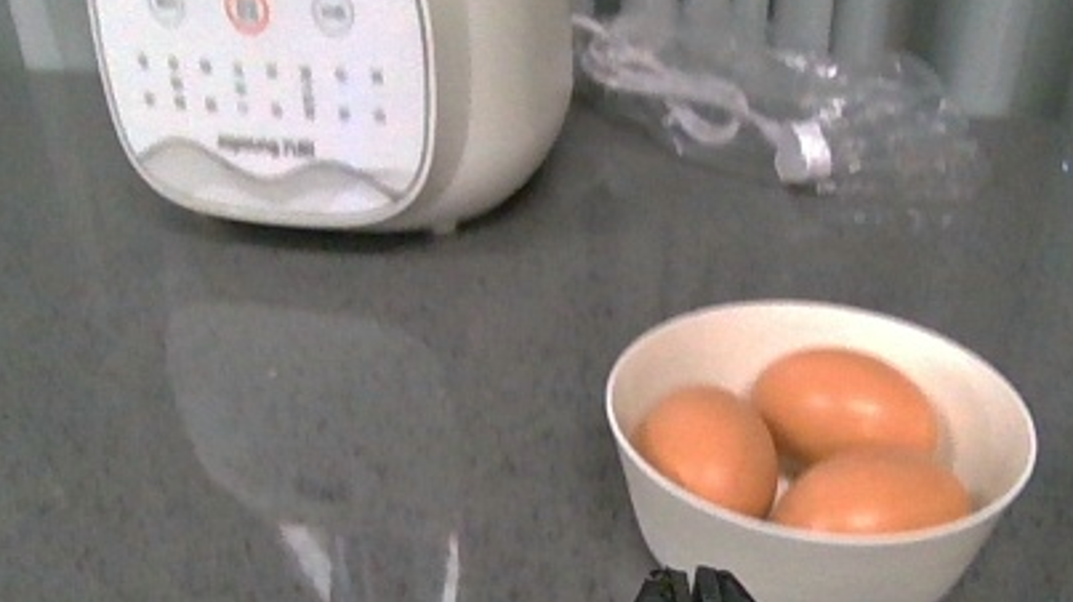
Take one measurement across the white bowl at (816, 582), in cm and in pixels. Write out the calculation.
Real size ≈ 11.2 cm
Edge pixels: (623, 354), (980, 545)
Size in pixels = √((980 - 623)² + (545 - 354)²) = 405 px
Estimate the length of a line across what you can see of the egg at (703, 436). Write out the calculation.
Real size ≈ 4.2 cm
Edge pixels: (655, 404), (776, 486)
Size in pixels = √((776 - 655)² + (486 - 404)²) = 146 px
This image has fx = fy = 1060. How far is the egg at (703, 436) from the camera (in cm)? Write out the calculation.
Distance = focal length × real size / size in pixels = 1060 × 4.2 / 146 = 30.5 cm
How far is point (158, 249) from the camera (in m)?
0.495
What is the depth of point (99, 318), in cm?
43.6
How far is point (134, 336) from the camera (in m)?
0.423
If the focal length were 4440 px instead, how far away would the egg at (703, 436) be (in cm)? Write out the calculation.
Distance = focal length × real size / size in pixels = 4440 × 4.2 / 146 = 127.7 cm
